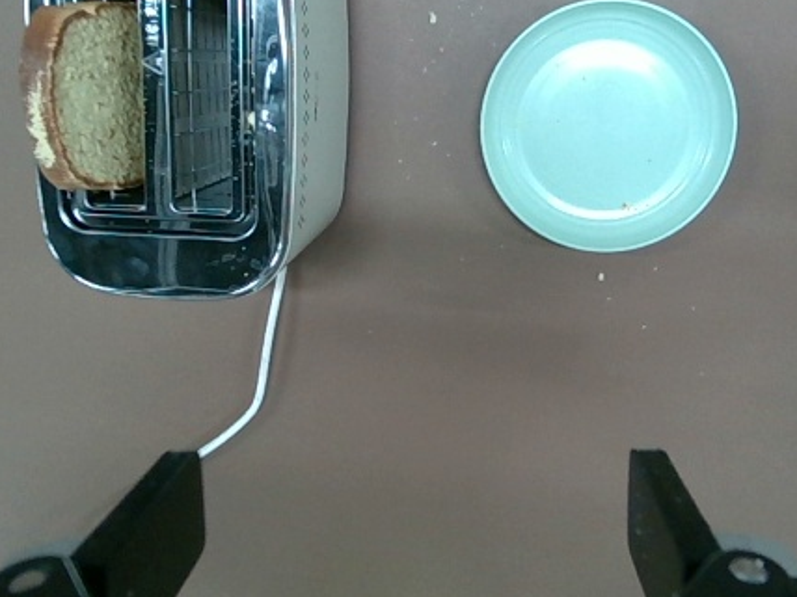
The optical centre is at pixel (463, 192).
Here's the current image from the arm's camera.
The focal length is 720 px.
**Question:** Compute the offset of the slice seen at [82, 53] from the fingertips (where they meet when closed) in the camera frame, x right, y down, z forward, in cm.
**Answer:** (-19.4, -13.7, 21.9)

